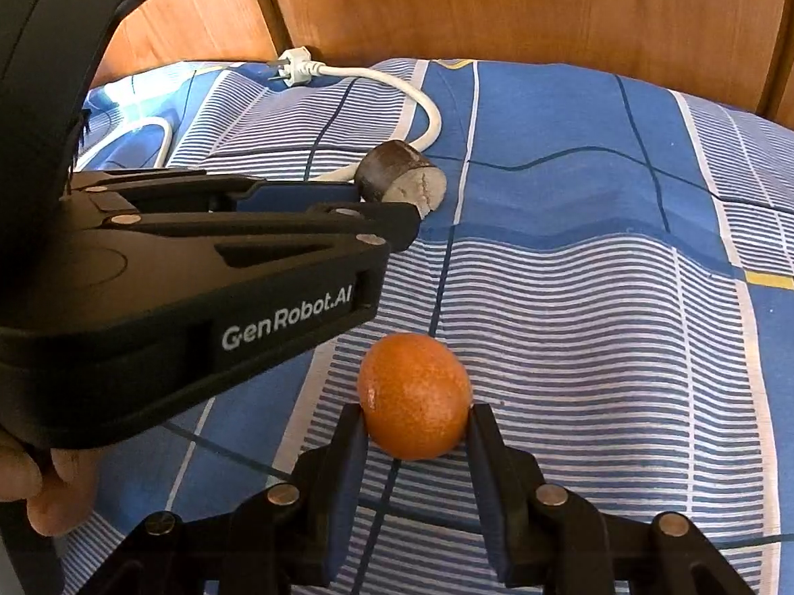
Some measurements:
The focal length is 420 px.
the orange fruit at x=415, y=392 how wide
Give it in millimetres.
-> 31 millimetres
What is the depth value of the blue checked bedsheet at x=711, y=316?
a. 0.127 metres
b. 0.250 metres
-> a
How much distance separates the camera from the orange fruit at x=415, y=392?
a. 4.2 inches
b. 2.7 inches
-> a
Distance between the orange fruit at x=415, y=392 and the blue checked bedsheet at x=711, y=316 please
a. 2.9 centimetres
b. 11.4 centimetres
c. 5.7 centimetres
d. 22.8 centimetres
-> b
